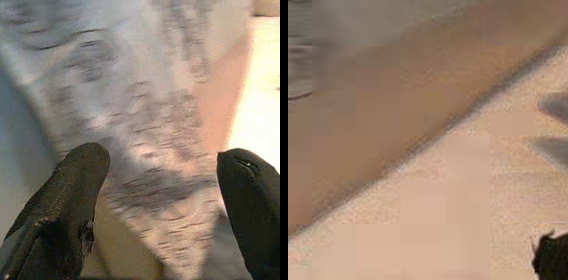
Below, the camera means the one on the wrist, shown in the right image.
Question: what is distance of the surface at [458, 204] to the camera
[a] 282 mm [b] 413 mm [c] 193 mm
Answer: b

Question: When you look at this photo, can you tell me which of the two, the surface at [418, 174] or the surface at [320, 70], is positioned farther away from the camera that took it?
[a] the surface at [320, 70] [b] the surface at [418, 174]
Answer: b

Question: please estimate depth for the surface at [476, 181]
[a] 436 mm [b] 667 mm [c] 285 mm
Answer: a

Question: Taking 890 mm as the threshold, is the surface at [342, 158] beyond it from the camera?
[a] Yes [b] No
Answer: b

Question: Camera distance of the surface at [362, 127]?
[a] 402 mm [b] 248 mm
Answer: a

